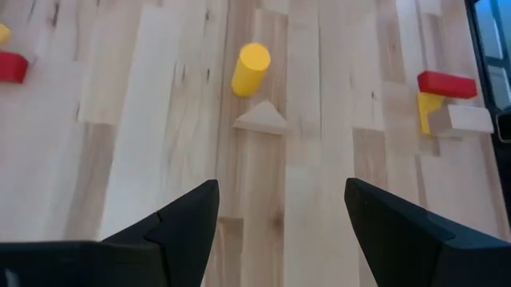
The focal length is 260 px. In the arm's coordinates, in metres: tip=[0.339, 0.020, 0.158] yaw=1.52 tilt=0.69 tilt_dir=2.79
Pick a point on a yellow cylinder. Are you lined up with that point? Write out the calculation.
Yellow cylinder: at (254, 59)
Spot straight below the gripper: (230, 212)
Gap right in the image ≈ 0.009 m
Gap up in the image ≈ 0.136 m
Image right, in the arm's axes = (cos(yaw), sin(yaw)) = (cos(1.52), sin(1.52)) = (0.051, 0.999)
Image up, in the arm's axes = (-sin(yaw), cos(yaw)) = (-0.999, 0.051)
Move = gap right · image right + gap up · image up = 0.009 · (0.051, 0.999) + 0.136 · (-0.999, 0.051) = (-0.135, 0.016) m
Target = tip + move = (0.339, 0.020) + (-0.135, 0.016) = (0.204, 0.036) m
Length of the move = √((-0.135)² + 0.016²) = 0.136 m
Lined up (within 0.02 m)? 0.136 ≥ 0.02, so no
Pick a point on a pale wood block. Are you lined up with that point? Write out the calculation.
Pale wood block: at (458, 120)
Spot straight below the gripper: (230, 212)
Gap right in the image ≈ 0.251 m
Gap up in the image ≈ 0.101 m
Image right, in the arm's axes = (cos(yaw), sin(yaw)) = (cos(1.52), sin(1.52)) = (0.051, 0.999)
Image up, in the arm's axes = (-sin(yaw), cos(yaw)) = (-0.999, 0.051)
Move = gap right · image right + gap up · image up = 0.251 · (0.051, 0.999) + 0.101 · (-0.999, 0.051) = (-0.088, 0.256) m
Target = tip + move = (0.339, 0.020) + (-0.088, 0.256) = (0.251, 0.276) m
Length of the move = √((-0.088)² + 0.256²) = 0.271 m
Lined up (within 0.02 m)? 0.271 ≥ 0.02, so no
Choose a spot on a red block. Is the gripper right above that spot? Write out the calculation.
Red block: at (441, 84)
Spot straight below the gripper: (230, 212)
Gap right in the image ≈ 0.253 m
Gap up in the image ≈ 0.155 m
Image right, in the arm's axes = (cos(yaw), sin(yaw)) = (cos(1.52), sin(1.52)) = (0.051, 0.999)
Image up, in the arm's axes = (-sin(yaw), cos(yaw)) = (-0.999, 0.051)
Move = gap right · image right + gap up · image up = 0.253 · (0.051, 0.999) + 0.155 · (-0.999, 0.051) = (-0.142, 0.261) m
Target = tip + move = (0.339, 0.020) + (-0.142, 0.261) = (0.197, 0.281) m
Length of the move = √((-0.142)² + 0.261²) = 0.297 m
Lined up (within 0.02 m)? 0.297 ≥ 0.02, so no
